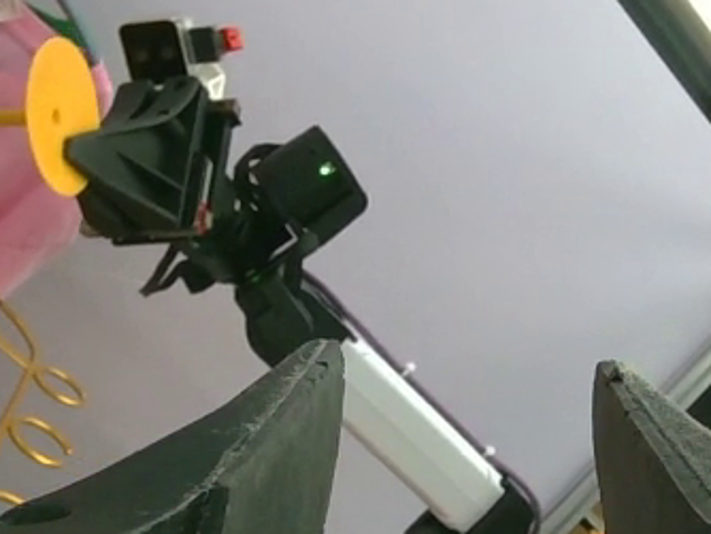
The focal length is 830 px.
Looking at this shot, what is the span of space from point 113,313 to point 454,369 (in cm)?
37.1

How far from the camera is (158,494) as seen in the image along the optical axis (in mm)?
82

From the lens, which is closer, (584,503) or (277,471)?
(277,471)

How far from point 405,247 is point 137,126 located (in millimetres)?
488

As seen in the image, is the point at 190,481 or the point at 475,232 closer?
the point at 190,481

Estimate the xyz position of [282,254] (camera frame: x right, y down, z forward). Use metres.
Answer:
(-0.049, -0.009, 0.591)

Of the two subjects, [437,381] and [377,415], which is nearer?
[377,415]

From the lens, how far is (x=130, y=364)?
0.905 m

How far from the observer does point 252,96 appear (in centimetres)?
87.6

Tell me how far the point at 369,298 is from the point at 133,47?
43.9 centimetres

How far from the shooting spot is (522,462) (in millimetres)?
982

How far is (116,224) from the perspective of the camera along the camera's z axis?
19.06 inches

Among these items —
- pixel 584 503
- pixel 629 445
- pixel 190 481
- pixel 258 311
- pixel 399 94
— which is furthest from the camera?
pixel 584 503

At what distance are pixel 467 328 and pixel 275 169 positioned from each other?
0.433m

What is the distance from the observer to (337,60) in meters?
0.882

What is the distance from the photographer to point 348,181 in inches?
23.12

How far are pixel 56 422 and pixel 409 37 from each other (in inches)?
21.49

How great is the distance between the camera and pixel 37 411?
0.903m

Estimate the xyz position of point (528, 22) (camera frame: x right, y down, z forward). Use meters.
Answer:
(0.193, -0.272, 0.904)

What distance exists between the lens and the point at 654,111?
0.944m

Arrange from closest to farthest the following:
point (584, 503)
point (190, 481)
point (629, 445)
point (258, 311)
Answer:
1. point (190, 481)
2. point (629, 445)
3. point (258, 311)
4. point (584, 503)

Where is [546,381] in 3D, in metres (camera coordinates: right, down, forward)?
(0.227, 0.137, 0.971)

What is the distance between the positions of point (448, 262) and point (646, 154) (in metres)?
0.272
